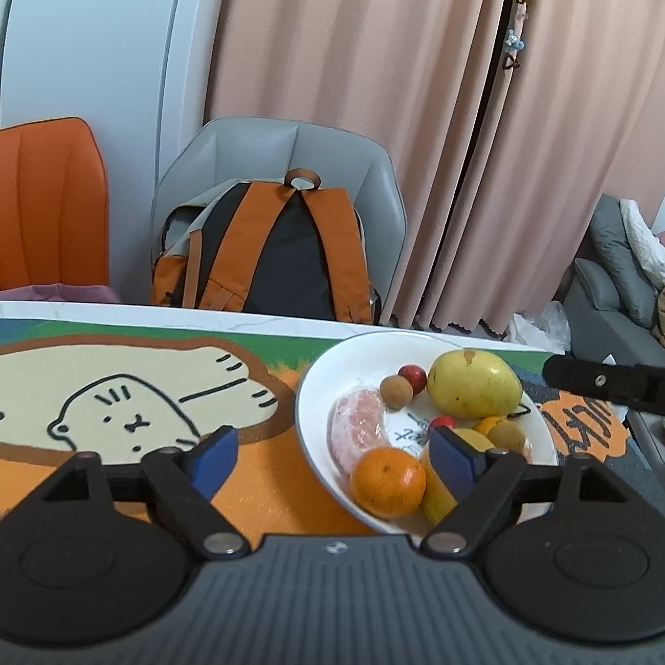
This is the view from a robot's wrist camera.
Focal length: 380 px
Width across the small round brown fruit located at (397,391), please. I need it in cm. 2.5 centimetres
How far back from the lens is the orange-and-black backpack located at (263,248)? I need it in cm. 56.8 centimetres
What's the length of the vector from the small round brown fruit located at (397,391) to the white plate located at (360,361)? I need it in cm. 3.9 centimetres
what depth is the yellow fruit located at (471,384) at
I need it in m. 0.273 metres
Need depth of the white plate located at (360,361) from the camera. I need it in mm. 308 millimetres
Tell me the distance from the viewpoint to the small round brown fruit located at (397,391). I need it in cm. 29.6 centimetres
